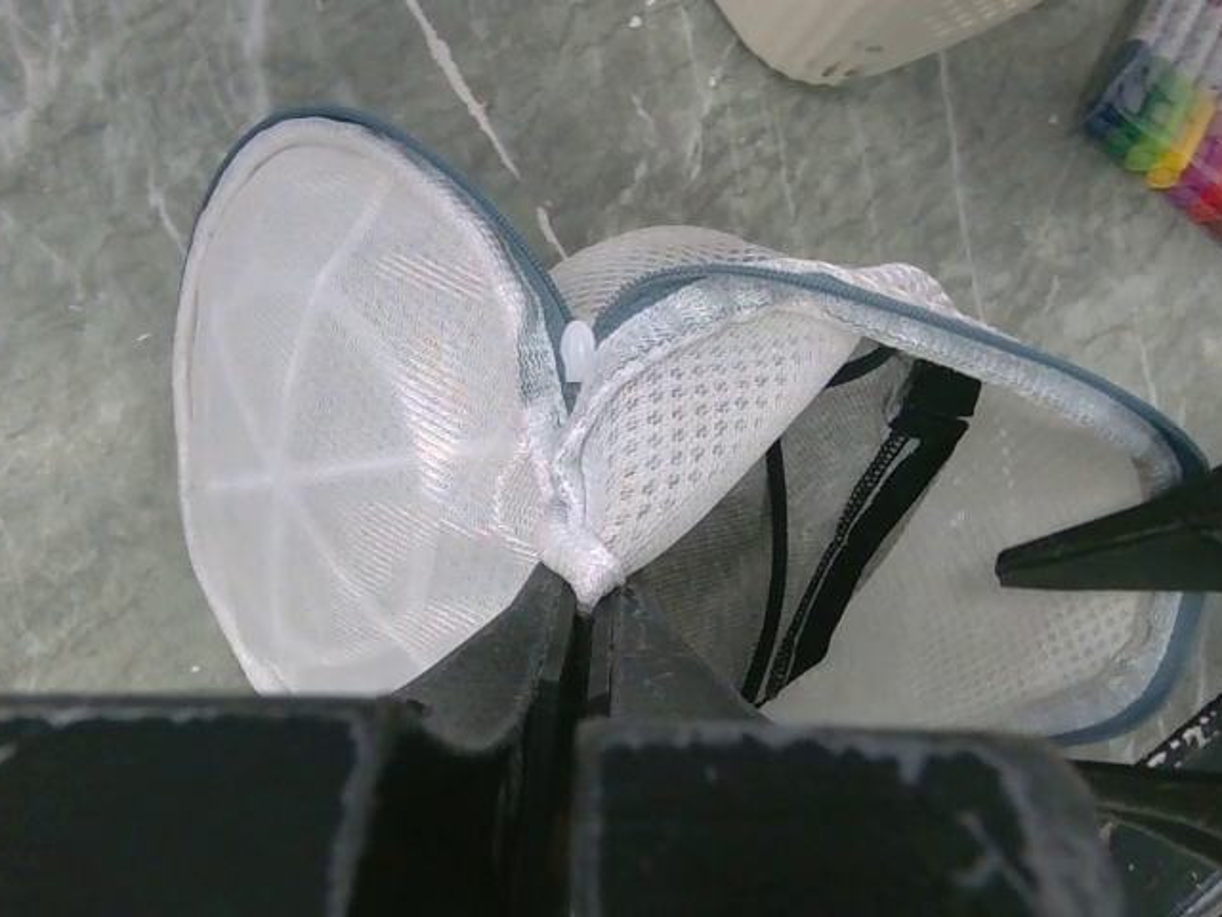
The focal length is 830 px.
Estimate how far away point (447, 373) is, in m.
0.144
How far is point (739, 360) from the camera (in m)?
0.142
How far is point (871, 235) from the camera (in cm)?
32.2
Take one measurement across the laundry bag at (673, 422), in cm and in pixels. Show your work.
True size ≈ 23.4 cm
Opposite edges: (174, 392), (1199, 455)
Apparent size = √((1199 - 174)² + (455 - 392)²) = 1027 px
